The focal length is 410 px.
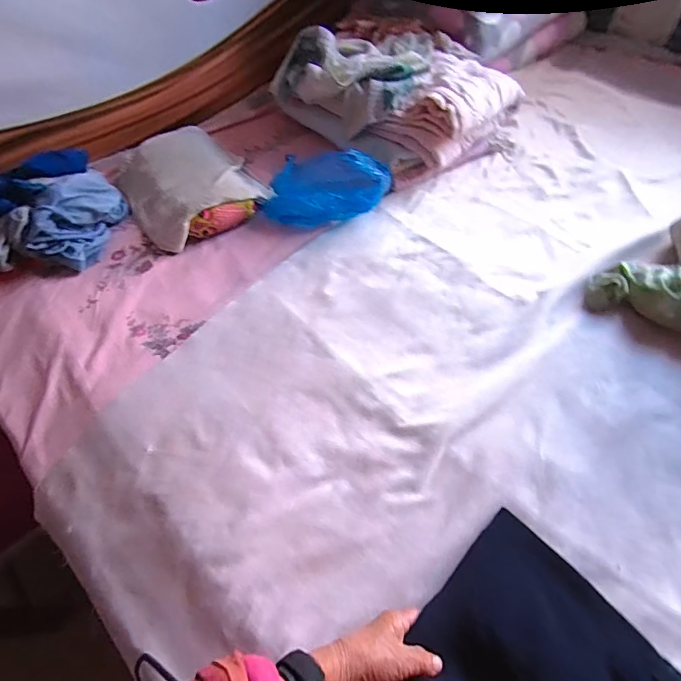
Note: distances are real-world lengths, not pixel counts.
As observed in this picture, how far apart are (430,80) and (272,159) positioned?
42.7cm

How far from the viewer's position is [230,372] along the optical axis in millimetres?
651

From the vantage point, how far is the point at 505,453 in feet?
1.900

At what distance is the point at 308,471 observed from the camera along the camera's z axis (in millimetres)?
572

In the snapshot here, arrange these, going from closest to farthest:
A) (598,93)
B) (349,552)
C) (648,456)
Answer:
(349,552) < (648,456) < (598,93)

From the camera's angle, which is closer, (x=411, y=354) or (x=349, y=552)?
(x=349, y=552)

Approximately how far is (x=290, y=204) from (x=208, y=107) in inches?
20.04

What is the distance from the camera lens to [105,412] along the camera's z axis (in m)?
0.622

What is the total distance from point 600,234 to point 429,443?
600 mm

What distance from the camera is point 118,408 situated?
62.6 cm

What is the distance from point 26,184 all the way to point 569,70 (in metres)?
1.469

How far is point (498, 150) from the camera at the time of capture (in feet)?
3.304

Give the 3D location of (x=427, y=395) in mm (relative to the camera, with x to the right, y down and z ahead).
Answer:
(136, 87, 638)

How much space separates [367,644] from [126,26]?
124.7 cm

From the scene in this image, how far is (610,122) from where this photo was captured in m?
1.082

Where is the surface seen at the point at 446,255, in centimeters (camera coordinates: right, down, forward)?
(20.9, -16.8, 80.7)

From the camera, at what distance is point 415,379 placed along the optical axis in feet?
2.155

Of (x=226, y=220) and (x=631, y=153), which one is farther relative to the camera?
(x=631, y=153)

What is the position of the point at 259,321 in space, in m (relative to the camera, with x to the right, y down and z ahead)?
(-0.141, -0.034, 0.712)

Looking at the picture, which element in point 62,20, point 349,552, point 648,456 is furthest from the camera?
point 62,20

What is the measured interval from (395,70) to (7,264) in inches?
35.15

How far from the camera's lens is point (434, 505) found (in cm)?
54.5

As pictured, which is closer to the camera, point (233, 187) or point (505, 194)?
point (233, 187)
